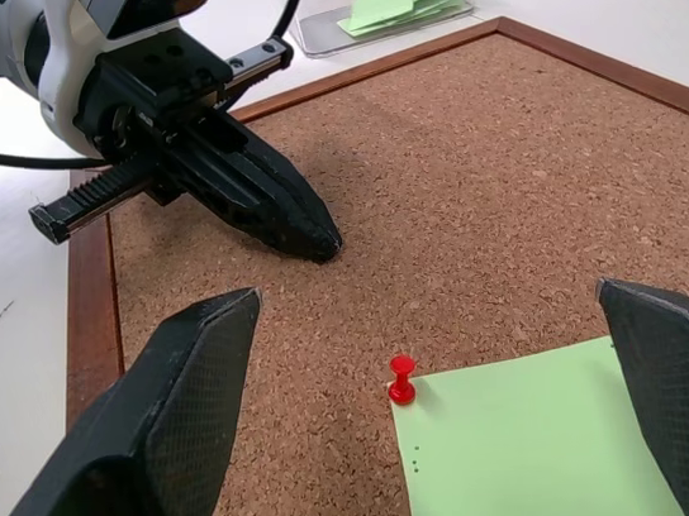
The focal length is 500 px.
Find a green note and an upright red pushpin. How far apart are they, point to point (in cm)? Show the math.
Green note: pixel (535, 444), depth ≈ 12.8 cm
Upright red pushpin: pixel (399, 378), depth ≈ 13.9 cm
Difference across the image ≈ 3.7 cm
Depth difference = 13.9 - 12.8 = 1.1 cm
Total distance = sqrt(difference across the image^2 + depth difference^2) = sqrt(3.7^2 + 1.1^2) = 3.9 cm
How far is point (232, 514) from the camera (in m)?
0.127
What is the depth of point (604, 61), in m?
0.276
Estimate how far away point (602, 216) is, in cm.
18.5
